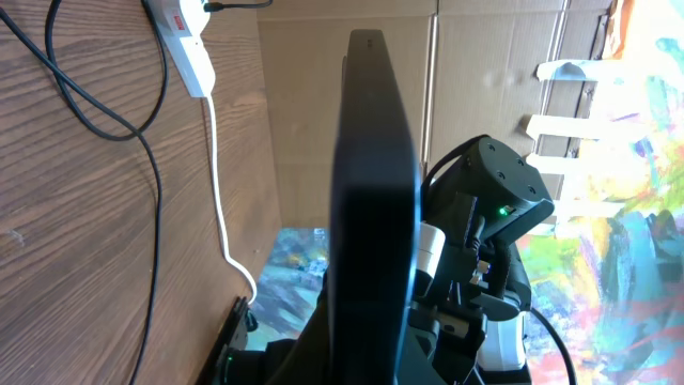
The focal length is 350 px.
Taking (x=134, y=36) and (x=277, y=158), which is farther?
(x=277, y=158)

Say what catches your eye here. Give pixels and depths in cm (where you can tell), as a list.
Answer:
- socket (183, 43): 45.7 cm
- black cable (113, 114)
- phone (373, 183): 4.9 cm
- white cord (217, 193)

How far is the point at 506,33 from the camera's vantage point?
814 mm

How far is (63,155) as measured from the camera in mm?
301

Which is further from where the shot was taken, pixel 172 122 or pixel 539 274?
pixel 539 274

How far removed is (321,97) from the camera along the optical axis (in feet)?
2.979

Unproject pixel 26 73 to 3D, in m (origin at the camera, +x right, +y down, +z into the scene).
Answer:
(-0.248, -0.094, 0.270)

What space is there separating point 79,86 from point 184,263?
0.885ft

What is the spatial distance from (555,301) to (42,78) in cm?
133.4

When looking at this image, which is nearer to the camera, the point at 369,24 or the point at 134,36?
the point at 134,36

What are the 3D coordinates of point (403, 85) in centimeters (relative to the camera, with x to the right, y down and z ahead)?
(15.3, -27.4, 88.0)

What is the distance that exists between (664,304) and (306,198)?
1.198 meters

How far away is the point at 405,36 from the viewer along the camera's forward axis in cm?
83.4

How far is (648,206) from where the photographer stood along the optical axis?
97.6 cm

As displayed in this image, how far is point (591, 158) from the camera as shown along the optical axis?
0.926 meters

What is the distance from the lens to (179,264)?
486 mm

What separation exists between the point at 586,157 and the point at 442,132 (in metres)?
0.394

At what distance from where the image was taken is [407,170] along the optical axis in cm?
5.2
